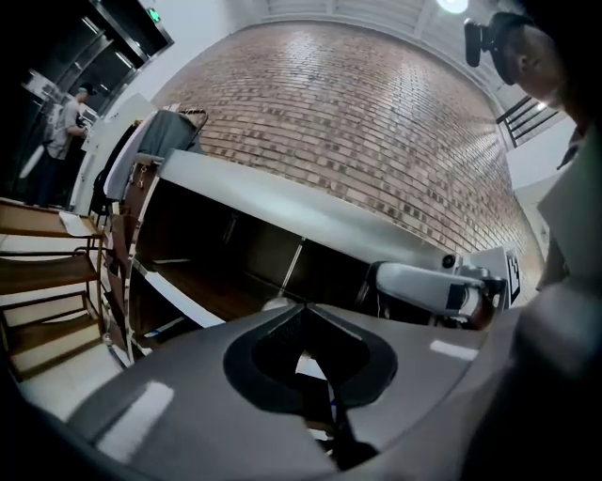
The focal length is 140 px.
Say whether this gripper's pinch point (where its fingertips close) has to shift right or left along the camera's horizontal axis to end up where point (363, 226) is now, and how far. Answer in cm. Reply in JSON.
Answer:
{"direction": "right", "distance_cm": 8.9}

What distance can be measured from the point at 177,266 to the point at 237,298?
23.3 centimetres

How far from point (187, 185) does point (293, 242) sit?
0.47 metres

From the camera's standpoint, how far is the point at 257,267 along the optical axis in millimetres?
642

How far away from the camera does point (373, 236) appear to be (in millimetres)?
211

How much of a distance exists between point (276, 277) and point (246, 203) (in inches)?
18.70

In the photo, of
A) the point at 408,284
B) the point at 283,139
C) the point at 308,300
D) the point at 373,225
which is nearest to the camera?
the point at 408,284

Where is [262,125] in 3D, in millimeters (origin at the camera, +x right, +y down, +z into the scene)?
(-262, -764, 793)

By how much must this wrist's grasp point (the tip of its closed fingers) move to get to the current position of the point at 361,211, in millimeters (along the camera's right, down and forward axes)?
(87, -95, 104)

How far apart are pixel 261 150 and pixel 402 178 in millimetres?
875

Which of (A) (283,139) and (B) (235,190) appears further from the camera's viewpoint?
(A) (283,139)

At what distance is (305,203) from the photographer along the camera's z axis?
0.22 m

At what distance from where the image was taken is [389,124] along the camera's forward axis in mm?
737

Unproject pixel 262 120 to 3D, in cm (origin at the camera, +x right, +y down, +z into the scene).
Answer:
(-26.7, -81.3, 79.6)

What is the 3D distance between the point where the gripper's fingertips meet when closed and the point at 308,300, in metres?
0.56

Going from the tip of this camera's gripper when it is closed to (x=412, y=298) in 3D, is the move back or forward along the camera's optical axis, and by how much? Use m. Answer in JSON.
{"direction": "back", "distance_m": 0.027}

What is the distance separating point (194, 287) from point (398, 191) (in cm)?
101.8

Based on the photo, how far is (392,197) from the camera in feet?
2.32

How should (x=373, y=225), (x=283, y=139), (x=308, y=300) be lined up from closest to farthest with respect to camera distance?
(x=373, y=225)
(x=308, y=300)
(x=283, y=139)

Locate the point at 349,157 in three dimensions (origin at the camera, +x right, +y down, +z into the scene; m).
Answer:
(0.278, -0.472, 0.739)

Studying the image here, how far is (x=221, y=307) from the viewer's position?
29.2cm

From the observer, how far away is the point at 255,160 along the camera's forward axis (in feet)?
2.54

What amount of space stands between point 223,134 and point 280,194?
104.1cm

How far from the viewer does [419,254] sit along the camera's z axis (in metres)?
0.20

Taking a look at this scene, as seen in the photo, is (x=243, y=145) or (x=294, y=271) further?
(x=243, y=145)

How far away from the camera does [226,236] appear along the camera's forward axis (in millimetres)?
661
